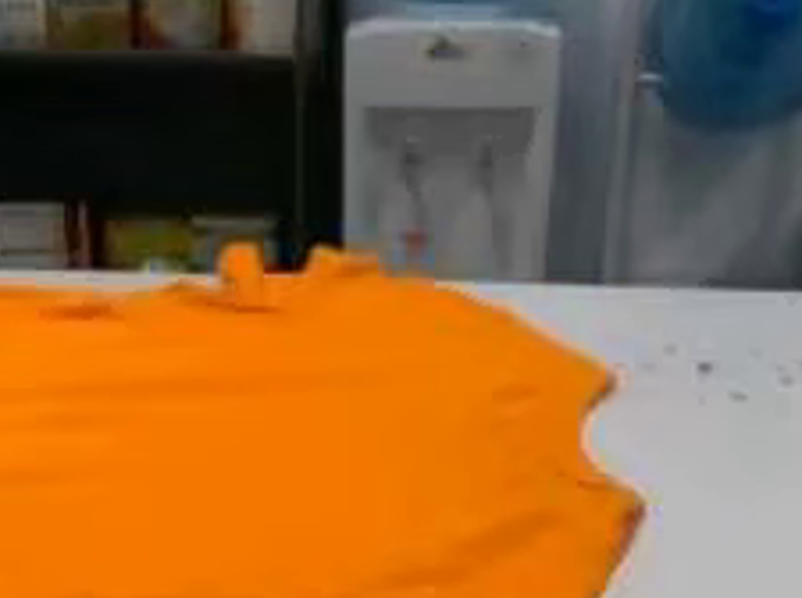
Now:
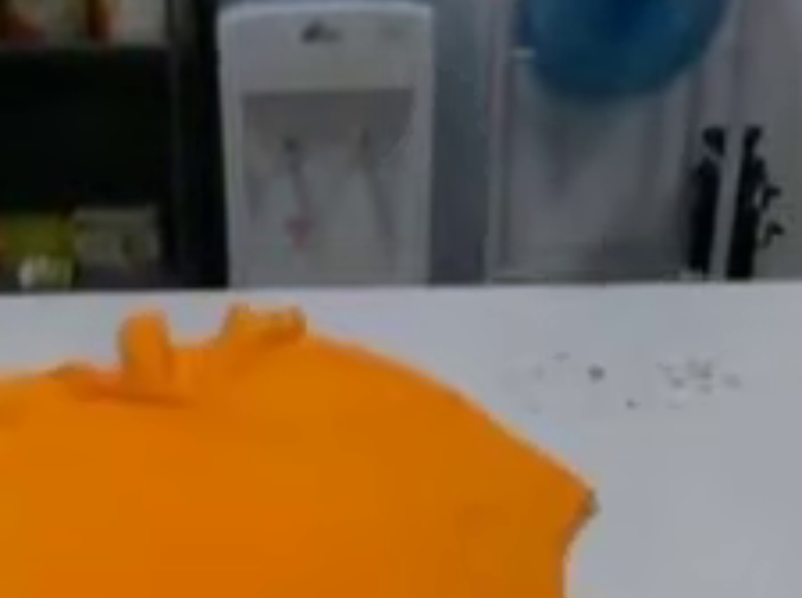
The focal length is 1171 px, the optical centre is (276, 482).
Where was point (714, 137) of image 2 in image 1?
out of view
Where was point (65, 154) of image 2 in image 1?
[189, 162]
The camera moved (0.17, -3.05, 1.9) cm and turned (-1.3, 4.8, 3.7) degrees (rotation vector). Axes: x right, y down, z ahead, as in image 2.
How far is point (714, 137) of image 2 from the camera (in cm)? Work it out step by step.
In image 1: out of view, so can't triangulate
Estimated depth ≈ 185.2 cm
